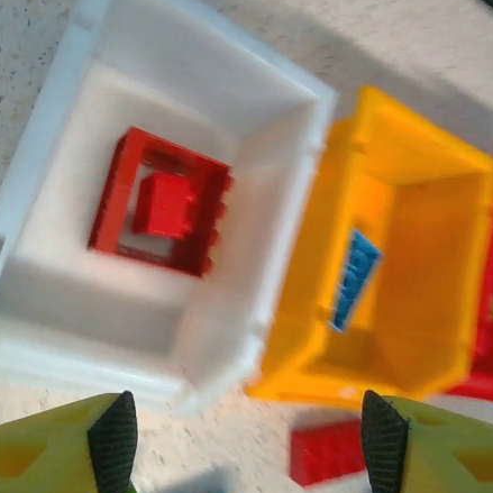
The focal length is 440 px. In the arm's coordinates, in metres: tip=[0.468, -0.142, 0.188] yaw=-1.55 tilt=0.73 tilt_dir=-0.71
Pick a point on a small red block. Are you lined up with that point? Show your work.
Small red block: pixel (165, 200)
Going straight down, the gripper lands at: (94, 330)
Gap right in the image: about 0.026 m
Gap up in the image: about 0.068 m
Image right, in the arm's axes = (cos(yaw), sin(yaw)) = (cos(-1.55), sin(-1.55)) = (0.021, -1.000)
Image up, in the arm's axes = (-sin(yaw), cos(yaw)) = (1.000, 0.021)
Move = gap right * image right + gap up * image up = 0.026 * (0.021, -1.000) + 0.068 * (1.000, 0.021) = (0.069, -0.025) m
Goal = tip + move = (0.468, -0.142) + (0.069, -0.025) = (0.537, -0.167) m
Length of the move = sqrt(0.069^2 + (-0.025)^2) = 0.073 m
Lined up (within 0.02 m)? 0.073 >= 0.02, so no
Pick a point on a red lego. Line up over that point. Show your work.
Red lego: pixel (327, 453)
Going straight down, the gripper lands at: (94, 330)
Gap right in the image: about 0.147 m
Gap up in the image: about -0.087 m
Image right, in the arm's axes = (cos(yaw), sin(yaw)) = (cos(-1.55), sin(-1.55)) = (0.021, -1.000)
Image up, in the arm's axes = (-sin(yaw), cos(yaw)) = (1.000, 0.021)
Move = gap right * image right + gap up * image up = 0.147 * (0.021, -1.000) + (-0.087) * (1.000, 0.021) = (-0.084, -0.149) m
Goal = tip + move = (0.468, -0.142) + (-0.084, -0.149) = (0.384, -0.291) m
Length of the move = sqrt((-0.084)^2 + (-0.149)^2) = 0.171 m
Lined up already (within 0.02 m)? 0.171 >= 0.02, so no
